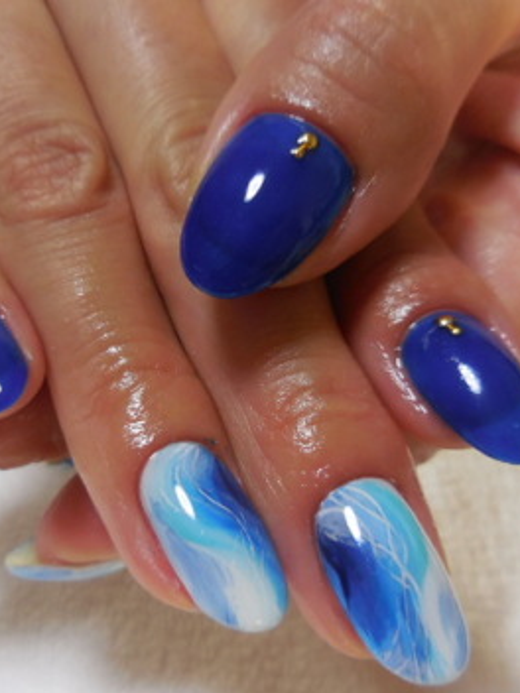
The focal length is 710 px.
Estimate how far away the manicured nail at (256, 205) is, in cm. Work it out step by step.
Edge pixels: (319, 128), (199, 289)
Actual size: about 2.5 cm
Size in pixels = sqrt((319 - 199)^2 + (289 - 128)^2) = 201 px
Distance from the camera = focal length * actual size / size in pixels = 710 * 2.5 / 201 = 8.8 cm
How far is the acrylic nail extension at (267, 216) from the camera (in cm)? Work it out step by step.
Edge pixels: (317, 127), (197, 288)
Actual size: about 2.5 cm
Size in pixels = sqrt((317 - 197)^2 + (288 - 127)^2) = 201 px
Distance from the camera = focal length * actual size / size in pixels = 710 * 2.5 / 201 = 8.8 cm
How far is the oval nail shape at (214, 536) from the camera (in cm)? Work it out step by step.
Edge pixels: (168, 444), (262, 632)
Actual size: about 2.6 cm
Size in pixels = sqrt((262 - 168)^2 + (632 - 444)^2) = 210 px
Distance from the camera = focal length * actual size / size in pixels = 710 * 2.6 / 210 = 8.8 cm
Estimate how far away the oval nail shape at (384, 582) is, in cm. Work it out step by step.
Edge pixels: (343, 484), (443, 684)
Actual size: about 2.7 cm
Size in pixels = sqrt((443 - 343)^2 + (684 - 484)^2) = 224 px
Distance from the camera = focal length * actual size / size in pixels = 710 * 2.7 / 224 = 8.6 cm
